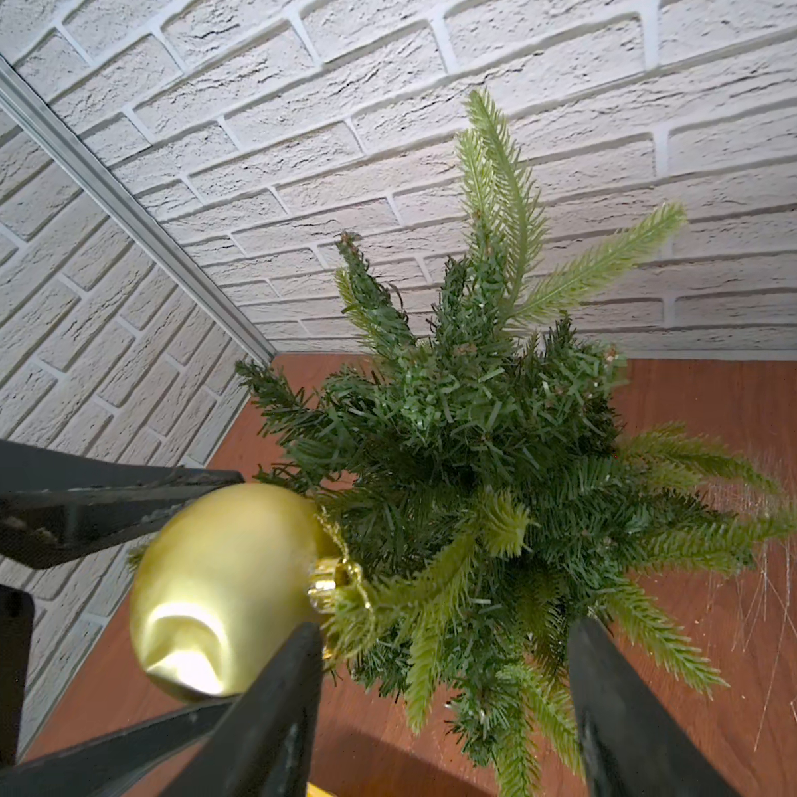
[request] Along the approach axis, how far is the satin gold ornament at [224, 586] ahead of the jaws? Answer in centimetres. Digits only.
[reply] 2
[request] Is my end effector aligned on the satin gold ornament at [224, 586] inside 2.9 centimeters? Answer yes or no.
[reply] no
